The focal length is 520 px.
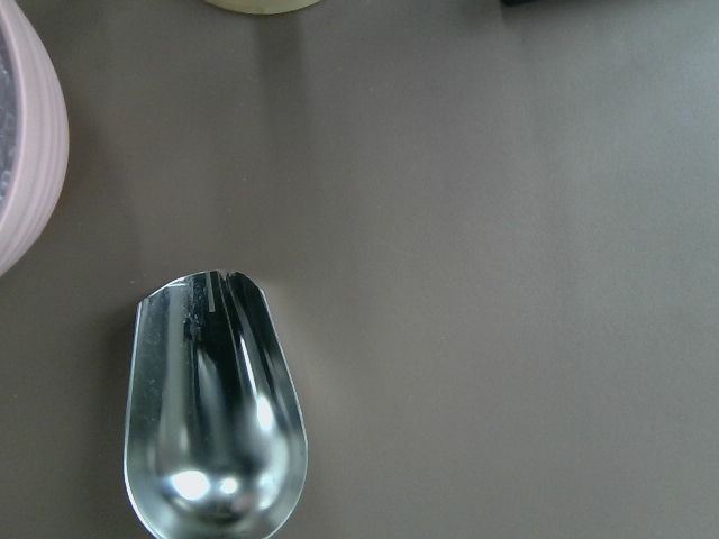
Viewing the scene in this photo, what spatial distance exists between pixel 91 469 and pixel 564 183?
1.073 ft

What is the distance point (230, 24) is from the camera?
29.3 centimetres

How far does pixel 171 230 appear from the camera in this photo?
301 mm

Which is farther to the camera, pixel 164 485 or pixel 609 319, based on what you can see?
pixel 609 319

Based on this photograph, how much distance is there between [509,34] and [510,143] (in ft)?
0.199

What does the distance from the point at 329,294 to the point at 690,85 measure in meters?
0.238

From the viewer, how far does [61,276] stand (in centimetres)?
30.3

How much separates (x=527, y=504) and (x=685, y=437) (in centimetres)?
10.2

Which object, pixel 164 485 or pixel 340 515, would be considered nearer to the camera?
pixel 164 485

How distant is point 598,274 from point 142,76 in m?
0.286

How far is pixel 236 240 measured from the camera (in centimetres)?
30.2

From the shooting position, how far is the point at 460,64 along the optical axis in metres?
0.294

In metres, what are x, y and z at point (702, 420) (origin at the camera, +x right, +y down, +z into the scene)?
(0.203, 0.091, 0.308)

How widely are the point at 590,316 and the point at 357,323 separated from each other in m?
0.136

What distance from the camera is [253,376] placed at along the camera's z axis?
29.1cm

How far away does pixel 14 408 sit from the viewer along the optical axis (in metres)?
0.309

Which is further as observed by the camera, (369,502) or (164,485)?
(369,502)

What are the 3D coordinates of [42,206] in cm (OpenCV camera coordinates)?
(-14.3, -2.8, 23.3)

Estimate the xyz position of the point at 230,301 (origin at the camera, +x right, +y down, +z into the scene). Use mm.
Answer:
(-74, 19, 294)

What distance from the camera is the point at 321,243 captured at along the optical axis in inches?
11.87

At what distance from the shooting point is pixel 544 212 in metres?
0.300
